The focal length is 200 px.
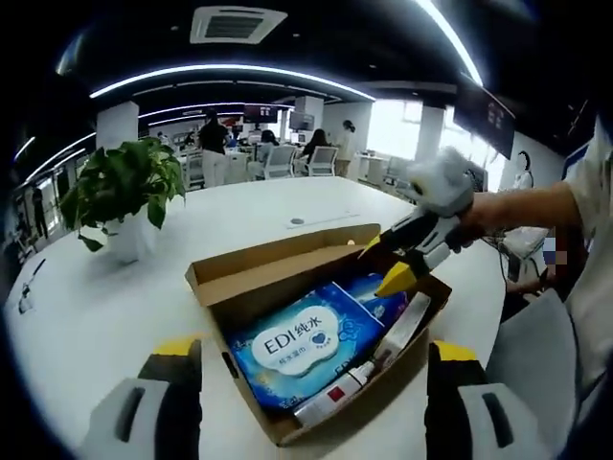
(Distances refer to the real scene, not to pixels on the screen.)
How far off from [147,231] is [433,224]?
0.600 meters

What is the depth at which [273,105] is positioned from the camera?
104.53 inches

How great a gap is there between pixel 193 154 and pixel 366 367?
122.95 inches

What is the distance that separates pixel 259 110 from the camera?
255.2cm

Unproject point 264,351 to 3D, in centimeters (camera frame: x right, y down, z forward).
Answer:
(-5.9, 11.5, 20.4)

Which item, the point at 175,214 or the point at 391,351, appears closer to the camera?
the point at 391,351

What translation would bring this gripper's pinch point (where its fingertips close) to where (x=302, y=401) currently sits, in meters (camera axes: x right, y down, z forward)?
(-0.012, 0.103, 0.039)

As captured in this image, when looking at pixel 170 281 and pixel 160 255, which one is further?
pixel 160 255

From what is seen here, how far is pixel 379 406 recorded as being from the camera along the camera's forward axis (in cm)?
18.1

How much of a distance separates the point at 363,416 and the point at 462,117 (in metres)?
1.215

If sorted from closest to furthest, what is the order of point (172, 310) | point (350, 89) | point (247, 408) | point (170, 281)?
point (247, 408) → point (172, 310) → point (170, 281) → point (350, 89)

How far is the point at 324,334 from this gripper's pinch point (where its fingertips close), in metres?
0.107

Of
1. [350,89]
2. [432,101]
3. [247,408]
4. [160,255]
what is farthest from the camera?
[350,89]

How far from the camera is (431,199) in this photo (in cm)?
20.7

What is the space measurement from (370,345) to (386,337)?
0.072 feet

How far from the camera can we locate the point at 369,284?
30.9 centimetres

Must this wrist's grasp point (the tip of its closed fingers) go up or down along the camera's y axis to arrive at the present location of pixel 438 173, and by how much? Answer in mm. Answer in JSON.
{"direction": "up", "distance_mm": 137}

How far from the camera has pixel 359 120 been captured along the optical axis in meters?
4.755

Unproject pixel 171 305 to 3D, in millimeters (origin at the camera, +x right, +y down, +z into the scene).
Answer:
(-251, 96, 276)

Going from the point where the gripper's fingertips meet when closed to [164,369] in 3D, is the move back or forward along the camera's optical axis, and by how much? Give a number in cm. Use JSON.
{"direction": "back", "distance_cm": 7.2}

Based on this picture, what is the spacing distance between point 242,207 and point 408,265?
0.625m

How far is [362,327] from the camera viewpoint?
22.9 centimetres

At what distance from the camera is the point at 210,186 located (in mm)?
2440

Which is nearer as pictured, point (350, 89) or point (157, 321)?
point (157, 321)

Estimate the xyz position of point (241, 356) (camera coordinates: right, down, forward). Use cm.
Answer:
(-8.6, 12.2, 19.8)

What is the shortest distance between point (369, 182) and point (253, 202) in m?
4.482

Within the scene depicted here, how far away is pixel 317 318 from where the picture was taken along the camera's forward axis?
239mm
